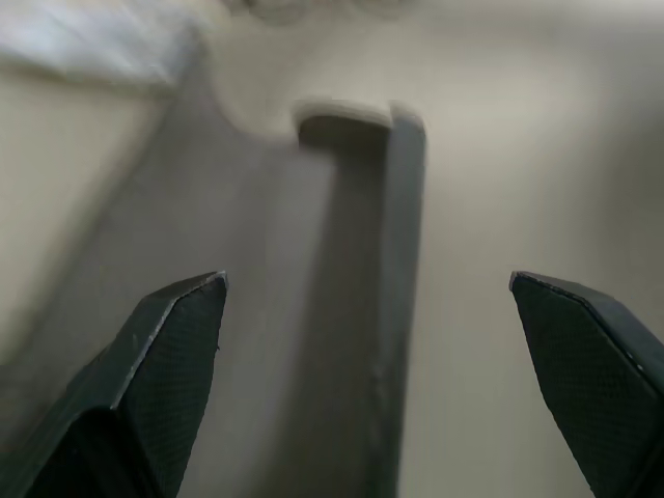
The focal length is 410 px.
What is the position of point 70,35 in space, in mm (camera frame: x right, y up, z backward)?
(-143, 118, -221)

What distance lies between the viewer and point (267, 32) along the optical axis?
0.248 metres

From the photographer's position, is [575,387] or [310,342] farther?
[310,342]

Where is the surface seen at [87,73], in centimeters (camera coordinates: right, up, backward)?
(-12.6, 9.2, -20.9)

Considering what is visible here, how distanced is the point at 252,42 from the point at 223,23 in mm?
26

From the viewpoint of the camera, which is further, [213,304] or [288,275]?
[288,275]

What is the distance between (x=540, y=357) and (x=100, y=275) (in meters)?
0.152

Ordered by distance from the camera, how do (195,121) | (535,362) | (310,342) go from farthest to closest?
(195,121), (310,342), (535,362)

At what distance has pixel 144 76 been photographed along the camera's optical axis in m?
0.211

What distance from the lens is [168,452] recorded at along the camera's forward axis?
6.5cm

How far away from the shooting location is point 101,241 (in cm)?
16.6

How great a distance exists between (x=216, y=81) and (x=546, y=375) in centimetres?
21.1

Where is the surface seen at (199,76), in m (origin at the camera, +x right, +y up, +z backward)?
(-0.072, 0.096, -0.223)

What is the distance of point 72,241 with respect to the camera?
16.6cm

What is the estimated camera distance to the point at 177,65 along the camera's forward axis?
8.54 inches

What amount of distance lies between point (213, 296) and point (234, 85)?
6.55 inches

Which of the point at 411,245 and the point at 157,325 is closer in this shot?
the point at 157,325

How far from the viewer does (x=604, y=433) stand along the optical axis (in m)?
0.065

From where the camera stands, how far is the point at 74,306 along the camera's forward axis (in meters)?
0.151

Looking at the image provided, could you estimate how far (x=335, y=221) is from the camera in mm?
176

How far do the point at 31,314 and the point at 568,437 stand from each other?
17.2cm

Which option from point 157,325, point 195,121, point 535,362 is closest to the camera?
point 157,325

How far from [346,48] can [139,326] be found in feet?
0.747
